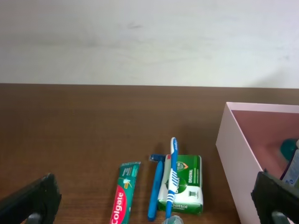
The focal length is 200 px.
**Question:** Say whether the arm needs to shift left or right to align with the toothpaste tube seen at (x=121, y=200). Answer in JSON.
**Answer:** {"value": "left"}

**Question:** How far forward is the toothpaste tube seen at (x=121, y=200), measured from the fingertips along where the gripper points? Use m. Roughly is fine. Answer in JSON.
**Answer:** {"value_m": 0.11}

